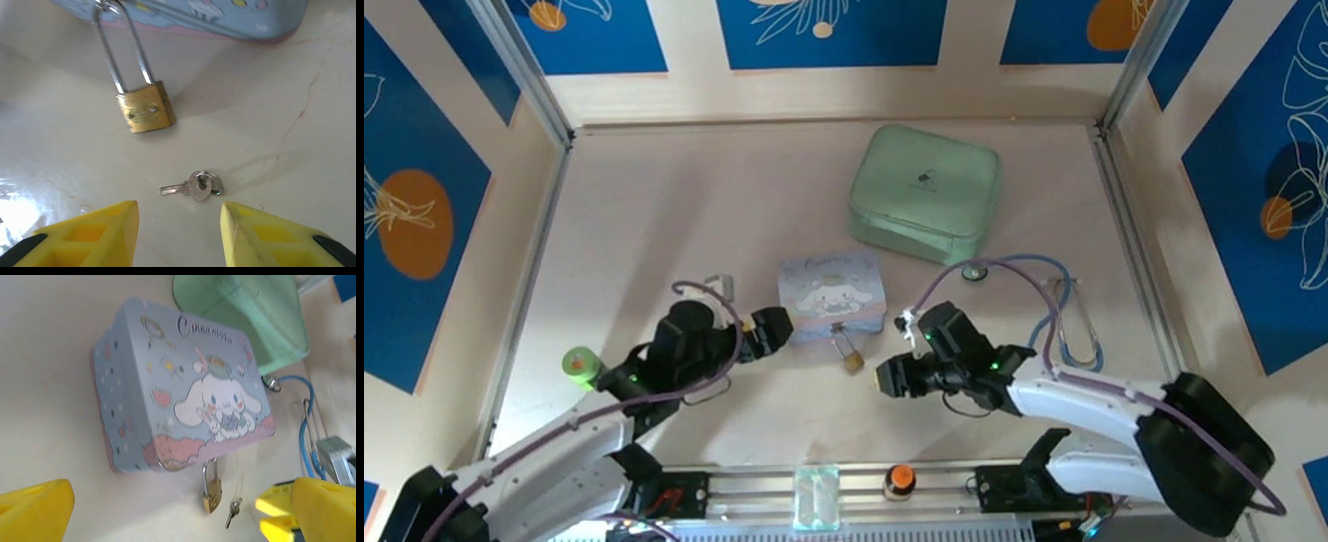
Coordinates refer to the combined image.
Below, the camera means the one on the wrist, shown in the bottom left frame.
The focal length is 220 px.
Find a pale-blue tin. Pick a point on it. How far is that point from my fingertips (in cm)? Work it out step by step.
Where the fingertips would meet: pixel (181, 489), depth ≈ 9.4 cm
Pale-blue tin: pixel (183, 386), depth ≈ 16.9 cm
Ahead = object depth - fingertip depth = 16.9 - 9.4 = 7.5 cm
Right of the fingertips ≈ 0.3 cm
Down from the fingertips ≈ -5.2 cm
Distance = √(ahead² + right² + down²) = √(7.5² + 0.3² + (-5.2)²) = 9.1 cm
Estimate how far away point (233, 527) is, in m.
0.268
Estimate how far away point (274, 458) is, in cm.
38.1
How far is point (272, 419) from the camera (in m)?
0.253
